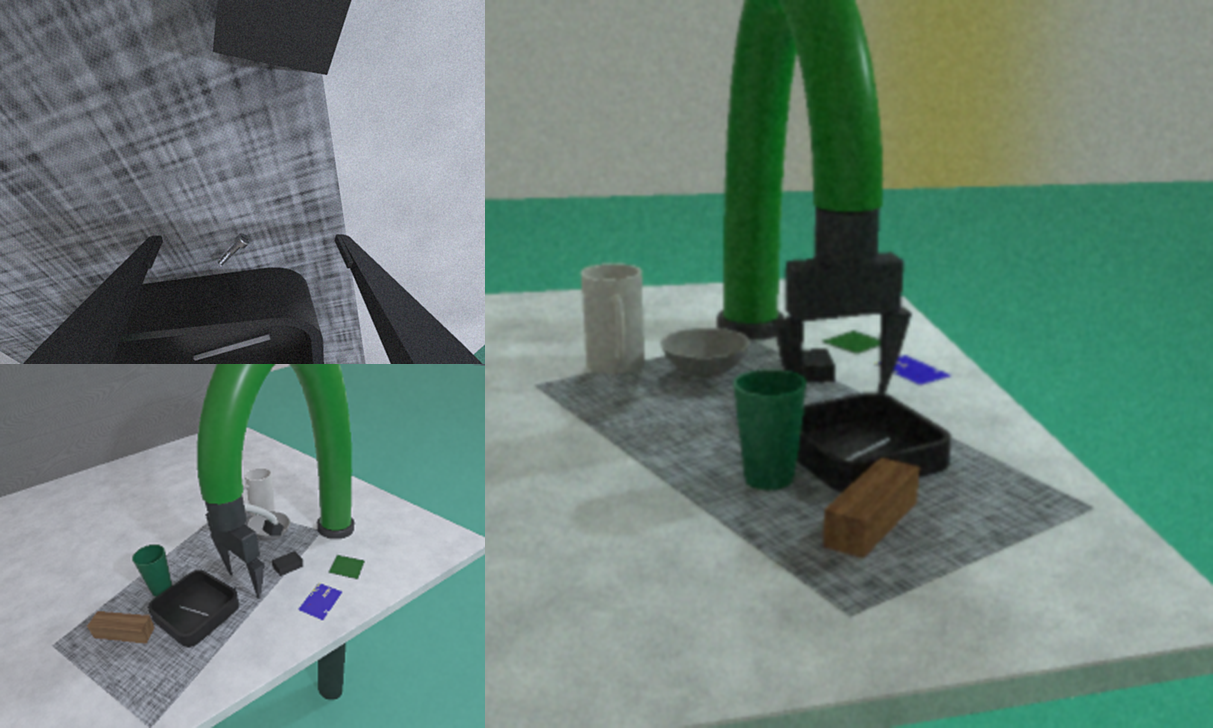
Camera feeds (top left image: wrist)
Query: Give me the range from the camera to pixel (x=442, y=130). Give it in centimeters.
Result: Approximately 9.9 cm
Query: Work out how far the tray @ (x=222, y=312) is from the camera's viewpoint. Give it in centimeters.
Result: Approximately 12.0 cm
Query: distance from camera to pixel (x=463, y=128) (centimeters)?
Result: Approximately 9.9 cm
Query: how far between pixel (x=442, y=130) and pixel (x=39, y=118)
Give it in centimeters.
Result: Approximately 17.6 cm
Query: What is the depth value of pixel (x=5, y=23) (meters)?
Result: Approximately 0.080 m
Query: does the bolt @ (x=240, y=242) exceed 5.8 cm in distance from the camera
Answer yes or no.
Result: Yes
